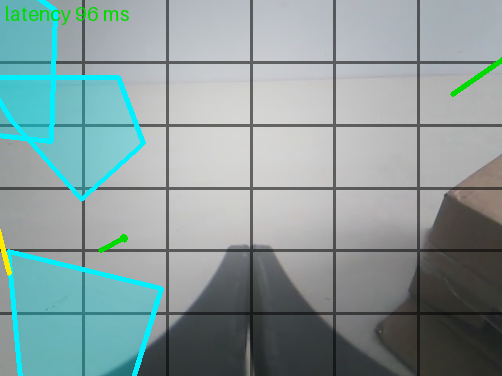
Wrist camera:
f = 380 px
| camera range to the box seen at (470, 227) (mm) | 251 |
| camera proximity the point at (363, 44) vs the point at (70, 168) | point at (70, 168) |
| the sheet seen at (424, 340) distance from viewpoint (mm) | 284 |
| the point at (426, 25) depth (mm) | 661 |
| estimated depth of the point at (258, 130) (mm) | 542 |
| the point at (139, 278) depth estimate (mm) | 330 |
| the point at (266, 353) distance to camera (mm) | 65 |
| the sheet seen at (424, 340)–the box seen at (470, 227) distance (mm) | 95 |
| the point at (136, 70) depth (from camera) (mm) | 657 |
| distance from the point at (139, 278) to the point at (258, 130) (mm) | 280 |
